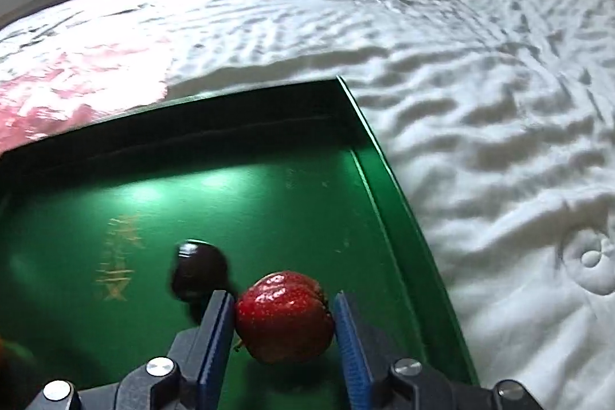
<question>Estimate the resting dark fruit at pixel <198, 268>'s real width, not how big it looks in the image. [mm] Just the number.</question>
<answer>25</answer>
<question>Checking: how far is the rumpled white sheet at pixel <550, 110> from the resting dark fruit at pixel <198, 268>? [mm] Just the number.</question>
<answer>288</answer>
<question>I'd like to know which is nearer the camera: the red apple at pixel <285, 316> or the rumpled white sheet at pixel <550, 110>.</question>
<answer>red apple</answer>
